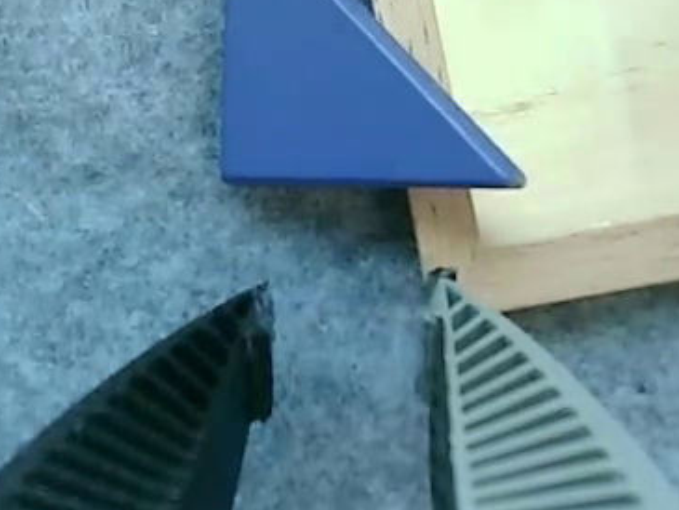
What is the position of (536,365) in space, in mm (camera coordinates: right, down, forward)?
(23, 13, 101)

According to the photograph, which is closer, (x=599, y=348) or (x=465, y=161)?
(x=465, y=161)

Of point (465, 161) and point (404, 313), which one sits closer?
point (465, 161)

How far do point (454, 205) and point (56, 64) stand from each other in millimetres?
71

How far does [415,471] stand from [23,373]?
66 millimetres

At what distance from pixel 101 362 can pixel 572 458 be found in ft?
0.261

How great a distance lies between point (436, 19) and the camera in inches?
5.15

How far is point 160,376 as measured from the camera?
10.8 cm

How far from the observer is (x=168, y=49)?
0.138 metres

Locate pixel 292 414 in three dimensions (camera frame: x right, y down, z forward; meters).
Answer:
(-0.007, 0.025, 0.136)

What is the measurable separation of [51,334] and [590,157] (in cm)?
9.2

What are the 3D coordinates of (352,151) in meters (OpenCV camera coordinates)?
(0.002, -0.015, 0.120)

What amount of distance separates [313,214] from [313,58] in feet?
0.088

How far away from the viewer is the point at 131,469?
0.094 m

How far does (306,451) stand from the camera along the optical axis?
5.35 inches

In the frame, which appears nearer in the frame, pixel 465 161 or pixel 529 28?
pixel 465 161

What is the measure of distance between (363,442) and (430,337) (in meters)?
0.032

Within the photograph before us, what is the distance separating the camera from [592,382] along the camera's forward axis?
0.135 m

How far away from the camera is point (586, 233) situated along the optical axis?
0.413 ft

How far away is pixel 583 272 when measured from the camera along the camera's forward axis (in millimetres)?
126

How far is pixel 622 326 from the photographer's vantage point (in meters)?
0.134
